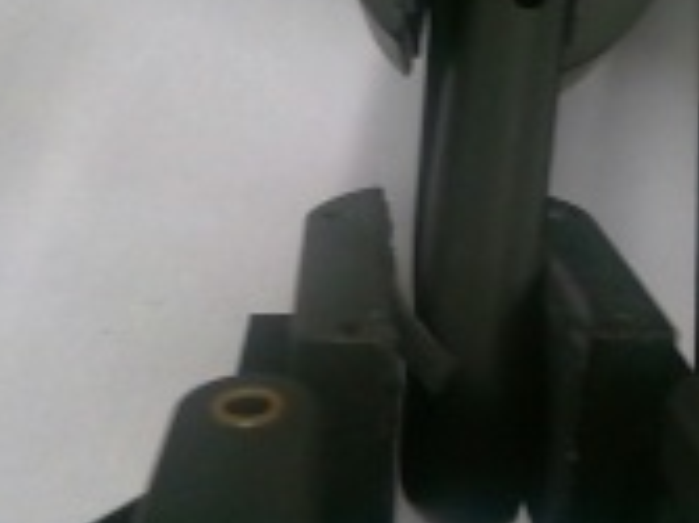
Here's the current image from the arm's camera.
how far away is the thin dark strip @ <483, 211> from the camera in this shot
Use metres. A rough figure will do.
0.10
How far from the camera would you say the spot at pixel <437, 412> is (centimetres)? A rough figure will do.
10
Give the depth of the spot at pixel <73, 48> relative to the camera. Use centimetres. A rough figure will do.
26
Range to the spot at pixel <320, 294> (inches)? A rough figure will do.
4
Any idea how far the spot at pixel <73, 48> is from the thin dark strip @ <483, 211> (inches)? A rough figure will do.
8
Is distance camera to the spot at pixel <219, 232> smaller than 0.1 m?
No
